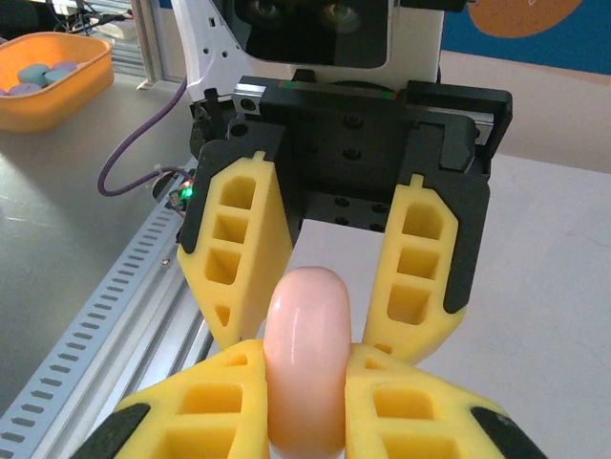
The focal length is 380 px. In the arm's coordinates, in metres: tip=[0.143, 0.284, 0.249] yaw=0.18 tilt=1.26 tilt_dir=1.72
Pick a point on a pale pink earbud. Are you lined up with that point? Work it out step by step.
Pale pink earbud: pixel (306, 341)
Where the gripper would land if lowered straight down: (309, 363)
Error right in the image ≈ -0.002 m
Error up in the image ≈ -0.005 m (measured parallel to the ground, though from here the point appears above the landing spot)
Image right, in the arm's axes = (cos(yaw), sin(yaw)) = (cos(0.18), sin(0.18)) = (0.984, 0.179)
Image up, in the arm's axes = (-sin(yaw), cos(yaw)) = (-0.179, 0.984)
Move = error right * image right + error up * image up = -0.002 * (0.984, 0.179) + (-0.005) * (-0.179, 0.984) = (-0.001, -0.005) m
Goal = tip + move = (0.143, 0.284) + (-0.001, -0.005) = (0.142, 0.279) m
Length of the move = sqrt((-0.001)^2 + (-0.005)^2) = 0.005 m
Lined up (within 0.02 m)? 0.005 < 0.02, so yes
